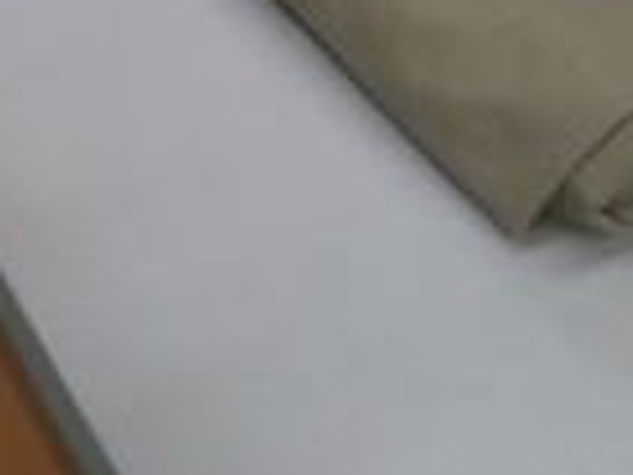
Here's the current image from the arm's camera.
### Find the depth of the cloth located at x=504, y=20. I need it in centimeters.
Approx. 32 centimetres.

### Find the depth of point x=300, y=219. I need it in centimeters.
Approx. 30 centimetres.

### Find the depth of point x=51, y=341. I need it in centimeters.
Approx. 26 centimetres.

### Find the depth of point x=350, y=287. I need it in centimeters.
Approx. 28 centimetres.

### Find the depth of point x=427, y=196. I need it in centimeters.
Approx. 31 centimetres.

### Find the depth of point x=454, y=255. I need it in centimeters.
Approx. 30 centimetres.

